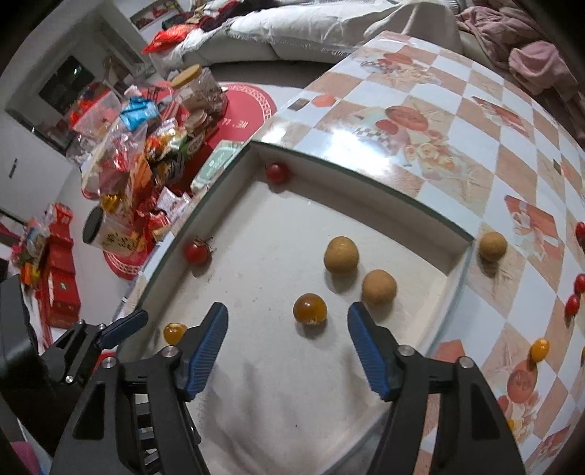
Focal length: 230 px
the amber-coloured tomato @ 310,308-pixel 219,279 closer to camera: the amber-coloured tomato @ 310,308
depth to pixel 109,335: 0.134 metres
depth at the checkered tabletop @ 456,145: 0.169 metres
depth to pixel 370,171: 0.189 metres
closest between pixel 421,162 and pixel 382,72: pixel 421,162
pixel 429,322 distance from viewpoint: 0.133 metres
